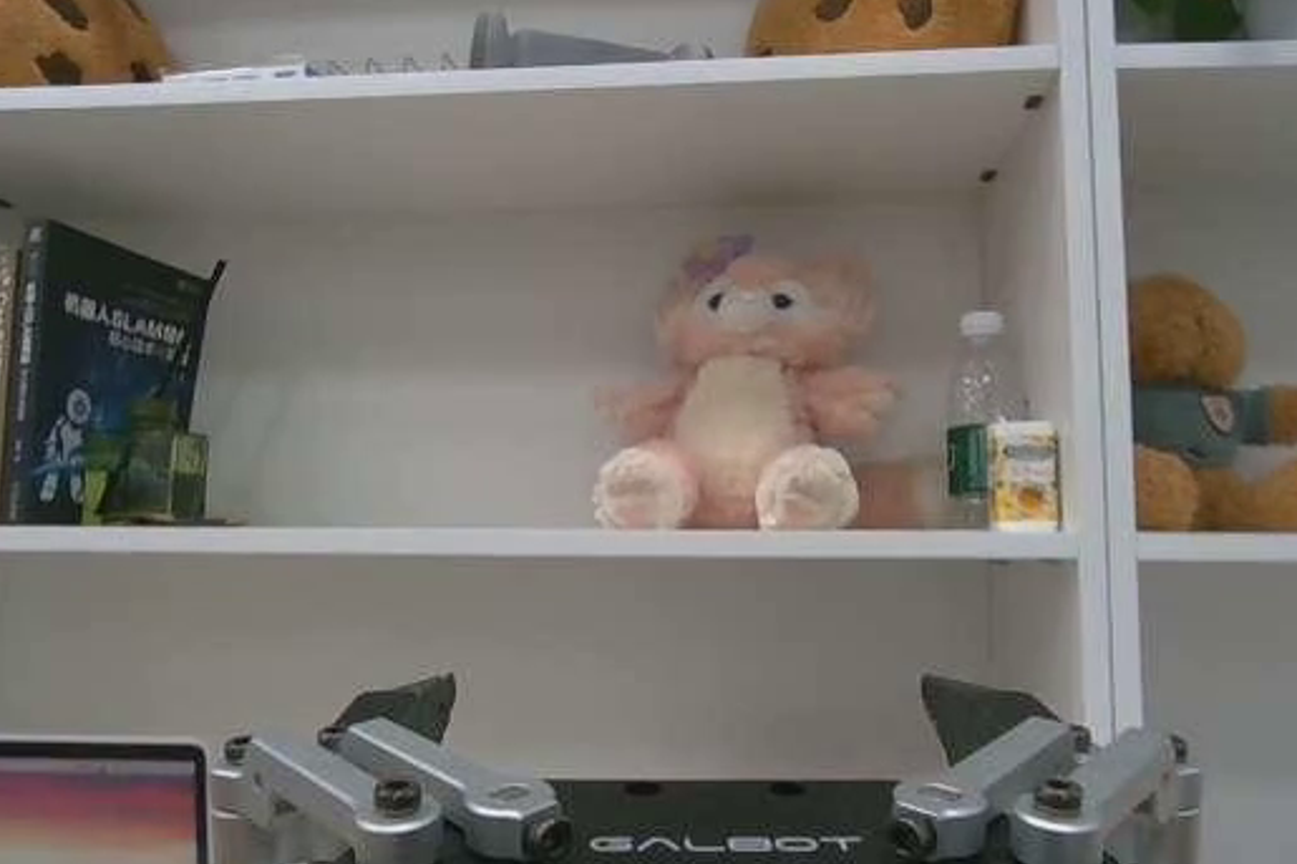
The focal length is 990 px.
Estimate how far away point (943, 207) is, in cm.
93.5
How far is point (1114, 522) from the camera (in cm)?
66.5
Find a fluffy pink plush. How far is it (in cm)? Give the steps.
Location: (724, 449)
Opposite edges: (651, 384), (892, 384)
Size in the image = 892 - 651 = 241 px
Real size ≈ 20.2 cm
Distance from the camera = focal length × real size / size in the image = 990 × 20.2 / 241 = 83.0 cm
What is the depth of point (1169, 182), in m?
0.88
